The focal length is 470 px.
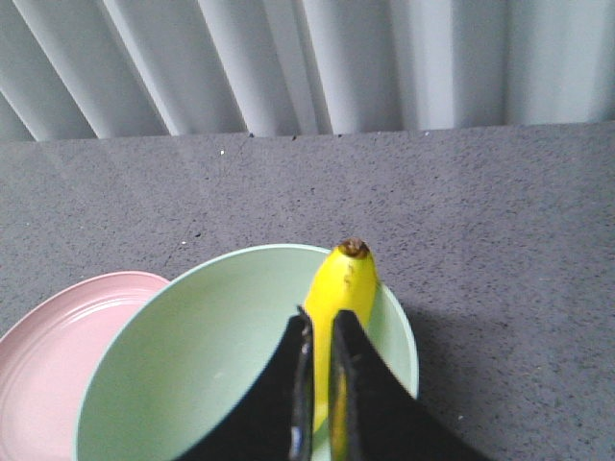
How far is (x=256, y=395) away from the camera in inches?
3.10

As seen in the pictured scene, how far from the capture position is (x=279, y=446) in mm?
65

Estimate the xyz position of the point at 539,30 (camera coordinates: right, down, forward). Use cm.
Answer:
(23.2, -19.4, 48.3)

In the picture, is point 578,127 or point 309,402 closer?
point 309,402

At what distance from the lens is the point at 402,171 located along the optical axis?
52.5 centimetres

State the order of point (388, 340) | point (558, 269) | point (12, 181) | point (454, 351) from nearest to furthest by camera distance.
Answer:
point (388, 340)
point (454, 351)
point (558, 269)
point (12, 181)

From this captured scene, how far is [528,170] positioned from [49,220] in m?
0.586

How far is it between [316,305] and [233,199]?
30.6 cm

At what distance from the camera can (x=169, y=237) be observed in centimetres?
53.6

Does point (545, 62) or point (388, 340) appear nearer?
point (388, 340)

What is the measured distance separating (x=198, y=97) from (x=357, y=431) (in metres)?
0.656

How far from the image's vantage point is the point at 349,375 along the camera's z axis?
8.3cm

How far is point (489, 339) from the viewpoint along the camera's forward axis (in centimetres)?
35.0

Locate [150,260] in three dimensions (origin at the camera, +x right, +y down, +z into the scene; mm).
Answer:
(-175, 44, 513)

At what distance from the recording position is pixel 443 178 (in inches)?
19.67

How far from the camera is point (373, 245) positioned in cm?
45.0

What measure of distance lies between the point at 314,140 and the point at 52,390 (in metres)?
0.398
